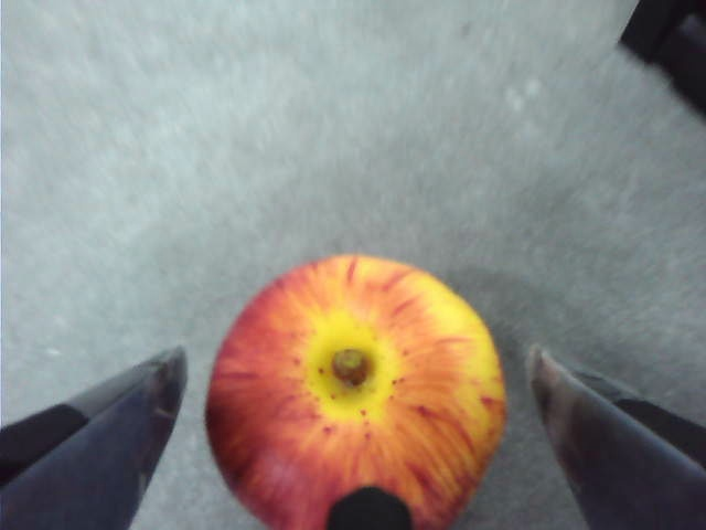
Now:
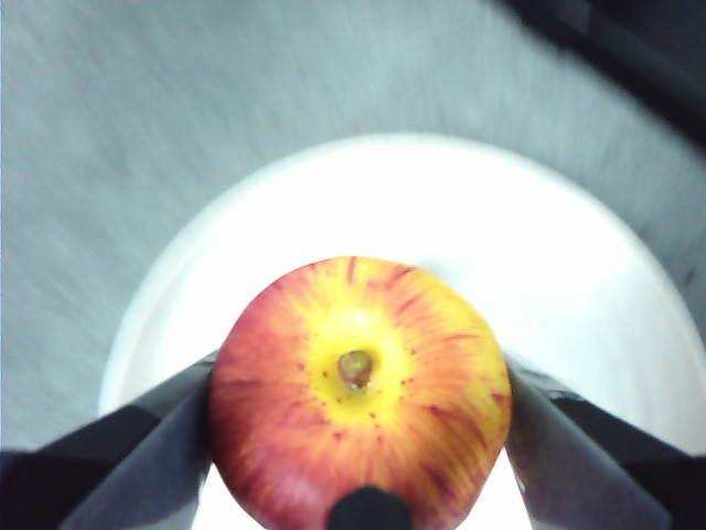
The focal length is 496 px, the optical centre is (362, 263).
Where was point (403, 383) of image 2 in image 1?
moved
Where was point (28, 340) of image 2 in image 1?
out of view
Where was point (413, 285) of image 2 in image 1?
moved
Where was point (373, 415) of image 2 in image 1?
moved
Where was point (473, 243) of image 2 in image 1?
out of view
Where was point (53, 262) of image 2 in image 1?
out of view
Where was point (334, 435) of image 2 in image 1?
moved
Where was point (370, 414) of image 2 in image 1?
moved
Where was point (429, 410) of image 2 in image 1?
moved
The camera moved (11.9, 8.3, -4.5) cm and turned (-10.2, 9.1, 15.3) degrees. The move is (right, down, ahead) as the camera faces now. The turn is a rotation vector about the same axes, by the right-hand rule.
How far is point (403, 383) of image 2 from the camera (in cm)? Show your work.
Same point in image 1: it moved, so can't triangulate
Estimated depth ≈ 9.4 cm
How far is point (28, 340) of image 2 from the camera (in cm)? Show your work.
Same point in image 1: out of view, so can't triangulate
Estimated depth ≈ 19.6 cm
